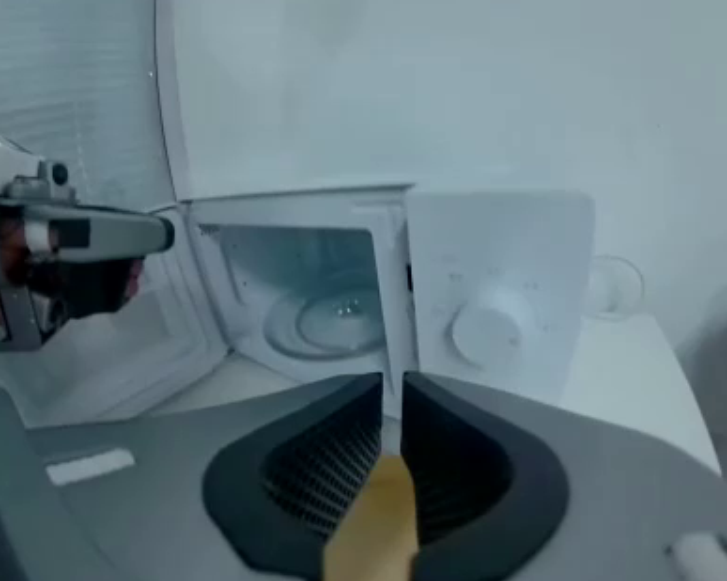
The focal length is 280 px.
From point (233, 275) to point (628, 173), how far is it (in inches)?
24.29

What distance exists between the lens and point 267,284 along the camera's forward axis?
0.49 metres

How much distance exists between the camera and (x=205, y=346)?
41.1 centimetres

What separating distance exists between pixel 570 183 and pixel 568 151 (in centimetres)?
4.9

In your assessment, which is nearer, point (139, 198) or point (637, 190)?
point (637, 190)

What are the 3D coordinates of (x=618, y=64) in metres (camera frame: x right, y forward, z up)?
(0.346, 0.217, 0.298)

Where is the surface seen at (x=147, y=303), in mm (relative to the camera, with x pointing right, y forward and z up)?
(-281, 334, -26)

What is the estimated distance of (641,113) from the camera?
232mm

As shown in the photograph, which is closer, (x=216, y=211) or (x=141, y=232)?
(x=141, y=232)

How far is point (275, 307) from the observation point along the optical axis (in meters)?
0.48

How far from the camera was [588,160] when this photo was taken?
0.31 metres

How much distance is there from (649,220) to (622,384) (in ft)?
0.81

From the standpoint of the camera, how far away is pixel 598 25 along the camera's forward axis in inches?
8.02

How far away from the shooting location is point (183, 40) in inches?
14.40

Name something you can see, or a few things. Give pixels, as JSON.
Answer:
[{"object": "open microwave", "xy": [496, 269]}, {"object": "tan container", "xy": [374, 563]}]

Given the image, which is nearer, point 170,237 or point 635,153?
point 170,237

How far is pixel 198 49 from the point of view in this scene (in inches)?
15.35

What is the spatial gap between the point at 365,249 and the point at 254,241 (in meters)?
0.20
